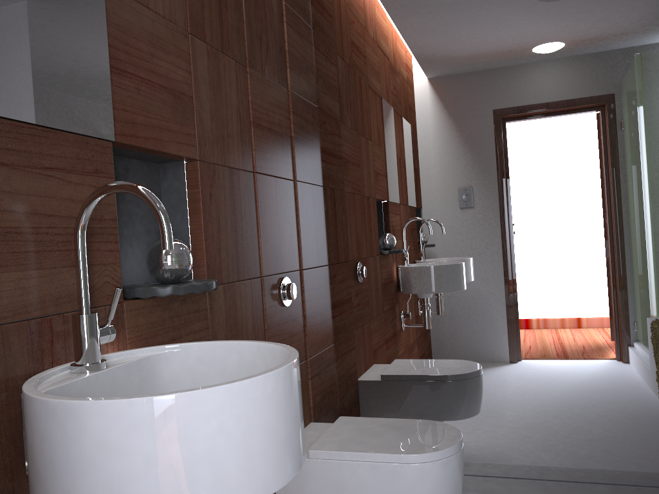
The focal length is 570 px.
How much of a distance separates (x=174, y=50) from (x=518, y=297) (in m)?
1.44

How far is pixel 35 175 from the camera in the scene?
3.08 ft

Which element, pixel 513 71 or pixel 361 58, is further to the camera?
pixel 361 58

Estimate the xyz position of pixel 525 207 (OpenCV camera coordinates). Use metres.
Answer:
(0.71, -0.14, 2.06)

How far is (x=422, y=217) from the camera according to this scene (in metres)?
2.18

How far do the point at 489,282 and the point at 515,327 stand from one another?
190 millimetres

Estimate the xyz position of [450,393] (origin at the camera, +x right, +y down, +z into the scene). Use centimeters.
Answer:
(46, 56, 217)

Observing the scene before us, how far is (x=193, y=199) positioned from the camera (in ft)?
4.71

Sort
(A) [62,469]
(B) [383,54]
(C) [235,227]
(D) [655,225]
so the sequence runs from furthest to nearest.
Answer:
(B) [383,54] > (D) [655,225] > (C) [235,227] > (A) [62,469]

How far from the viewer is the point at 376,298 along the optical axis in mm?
2248

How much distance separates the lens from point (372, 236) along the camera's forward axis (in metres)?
2.25

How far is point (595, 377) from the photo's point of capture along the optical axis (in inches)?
78.9

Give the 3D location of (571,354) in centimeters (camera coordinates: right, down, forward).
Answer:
(86, 38, 203)

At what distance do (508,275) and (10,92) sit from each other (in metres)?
1.69

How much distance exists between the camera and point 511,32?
2.06 m

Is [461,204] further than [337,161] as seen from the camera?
No

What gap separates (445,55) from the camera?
2.14 metres

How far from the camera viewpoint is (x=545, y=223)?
2.04m

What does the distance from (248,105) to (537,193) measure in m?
1.07

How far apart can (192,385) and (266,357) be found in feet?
0.57

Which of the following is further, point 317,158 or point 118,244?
point 317,158

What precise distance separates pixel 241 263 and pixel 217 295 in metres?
0.16

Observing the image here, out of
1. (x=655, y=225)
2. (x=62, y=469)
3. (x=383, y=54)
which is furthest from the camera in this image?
(x=383, y=54)
